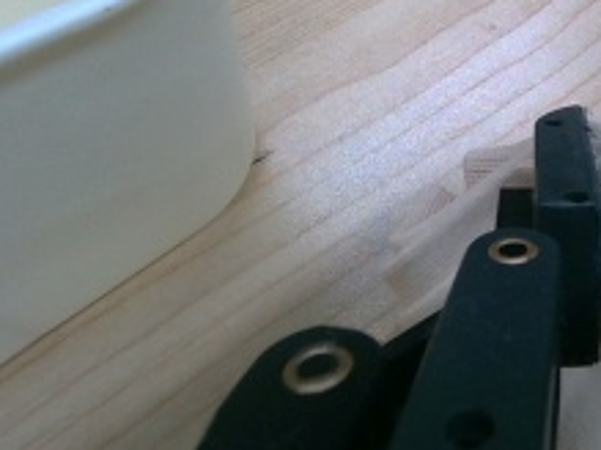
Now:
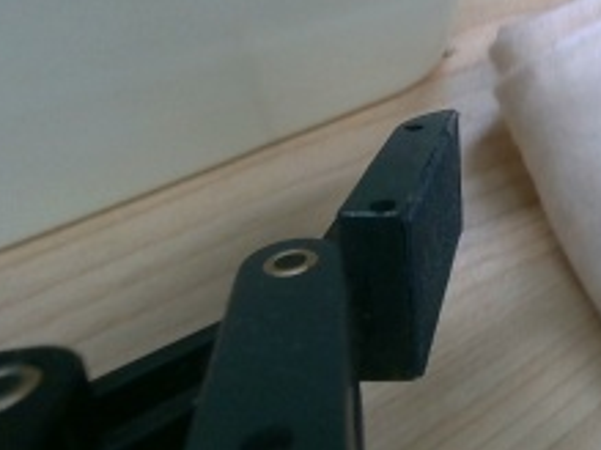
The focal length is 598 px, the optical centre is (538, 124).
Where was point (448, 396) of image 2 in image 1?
out of view
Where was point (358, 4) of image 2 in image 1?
[85, 184]
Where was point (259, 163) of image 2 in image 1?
[36, 358]
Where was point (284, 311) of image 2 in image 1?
on the gripper
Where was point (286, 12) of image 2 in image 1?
out of view
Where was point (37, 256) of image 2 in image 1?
out of view
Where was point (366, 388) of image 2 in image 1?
out of view
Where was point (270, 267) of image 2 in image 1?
on the gripper
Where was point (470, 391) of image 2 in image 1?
out of view
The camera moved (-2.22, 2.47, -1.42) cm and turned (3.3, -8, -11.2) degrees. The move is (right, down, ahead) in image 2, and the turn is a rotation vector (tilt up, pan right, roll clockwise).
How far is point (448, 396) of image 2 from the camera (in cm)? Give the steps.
Match in image 1: out of view, so can't triangulate
Estimated depth ≈ 12.1 cm
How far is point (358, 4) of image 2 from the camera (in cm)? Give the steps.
Match in image 1: (85, 184)
Lens distortion: small
Without the rotation = (85, 184) rotated by (-3.3, 8, 11.2) degrees = (197, 138)
Parallax in x = 197 - 358 = -161 px
Pixels from centre = 197 - 538 = -341 px
Depth = (focal length × move right - pixels from centre × move ahead) / parallax = (598 × (-2.22) - (-341) × (-1.42)) / (-161) = (-1327.56 - 484.22) / (-161) = -1811.78 / (-161) = 11.3 cm
